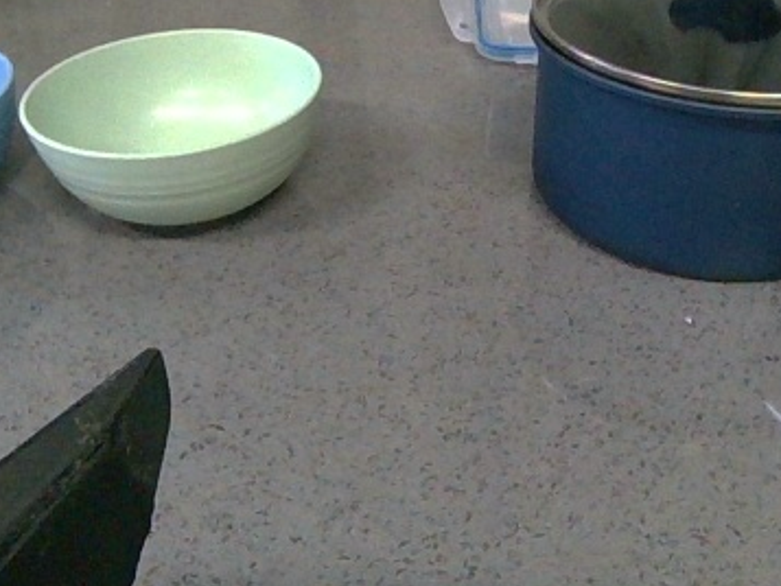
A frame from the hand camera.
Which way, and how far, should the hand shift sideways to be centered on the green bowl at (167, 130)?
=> About 15.0cm to the left.
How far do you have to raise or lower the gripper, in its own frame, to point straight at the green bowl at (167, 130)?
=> Shift 13.5cm down.
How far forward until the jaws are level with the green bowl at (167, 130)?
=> That'd be 32.7cm.
